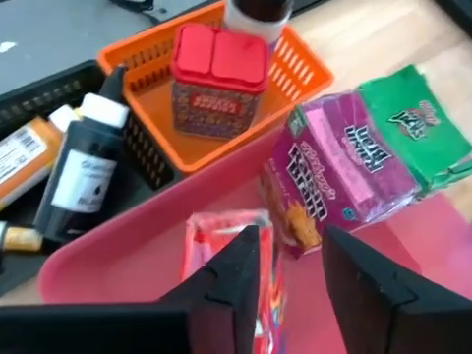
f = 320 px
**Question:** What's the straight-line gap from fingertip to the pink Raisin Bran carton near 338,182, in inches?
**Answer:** 2.5

